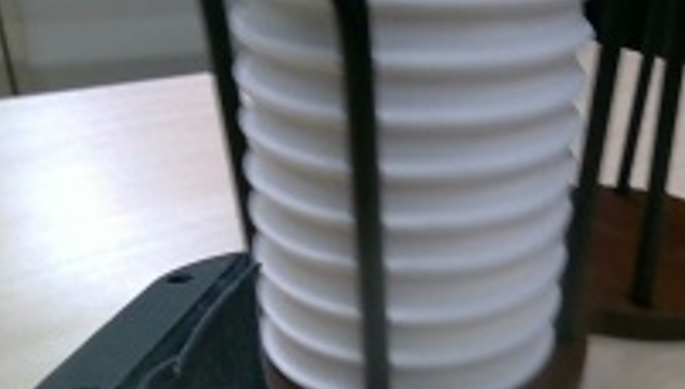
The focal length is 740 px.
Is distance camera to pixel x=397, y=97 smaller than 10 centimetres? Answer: No
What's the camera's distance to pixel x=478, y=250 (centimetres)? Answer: 17.1 centimetres from the camera.
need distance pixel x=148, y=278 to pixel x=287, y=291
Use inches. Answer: About 4.1 inches apart.
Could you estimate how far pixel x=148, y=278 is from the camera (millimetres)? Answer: Estimated at 279 millimetres.
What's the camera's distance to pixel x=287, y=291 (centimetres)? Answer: Roughly 19.1 centimetres from the viewpoint.
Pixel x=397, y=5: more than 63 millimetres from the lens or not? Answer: Yes
